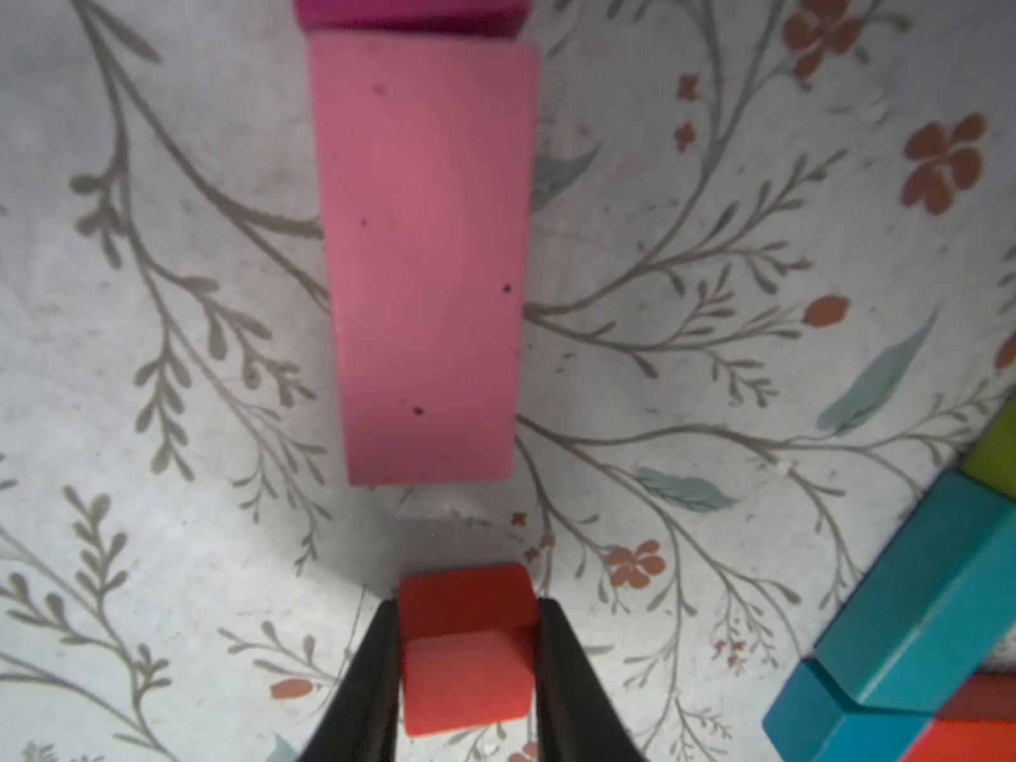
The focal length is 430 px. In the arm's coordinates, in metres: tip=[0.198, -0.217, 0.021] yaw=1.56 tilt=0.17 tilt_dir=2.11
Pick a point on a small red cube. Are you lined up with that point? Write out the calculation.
Small red cube: at (466, 660)
Where the gripper would land: (462, 621)
Offset right in the picture ~ 0.000 m
Offset up in the picture ~ -0.001 m
Picture right, in the arm's axes = (cos(yaw), sin(yaw)) = (cos(1.56), sin(1.56)) = (0.011, 1.000)
Picture up, in the arm's axes = (-sin(yaw), cos(yaw)) = (-1.000, 0.011)
Move = offset right * picture right + offset up * picture up = 0.000 * (0.011, 1.000) + (-0.001) * (-1.000, 0.011) = (0.001, 0.000) m
New position = tip + move = (0.198, -0.217) + (0.001, 0.000) = (0.199, -0.217) m
Length of the move = sqrt(0.001**2 + 0.000**2) = 0.001 m
Lined up (within 0.02 m)? 0.001 < 0.02, so yes
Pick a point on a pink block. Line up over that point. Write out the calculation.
Pink block: at (424, 263)
Where the gripper would land: (462, 621)
Offset right in the picture ~ -0.006 m
Offset up in the picture ~ 0.074 m
Picture right, in the arm's axes = (cos(yaw), sin(yaw)) = (cos(1.56), sin(1.56)) = (0.011, 1.000)
Picture up, in the arm's axes = (-sin(yaw), cos(yaw)) = (-1.000, 0.011)
Move = offset right * picture right + offset up * picture up = -0.006 * (0.011, 1.000) + 0.074 * (-1.000, 0.011) = (-0.074, -0.005) m
New position = tip + move = (0.198, -0.217) + (-0.074, -0.005) = (0.124, -0.222) m
Length of the move = sqrt((-0.074)**2 + (-0.005)**2) = 0.074 m
Lined up already (within 0.02 m)? 0.074 >= 0.02, so no
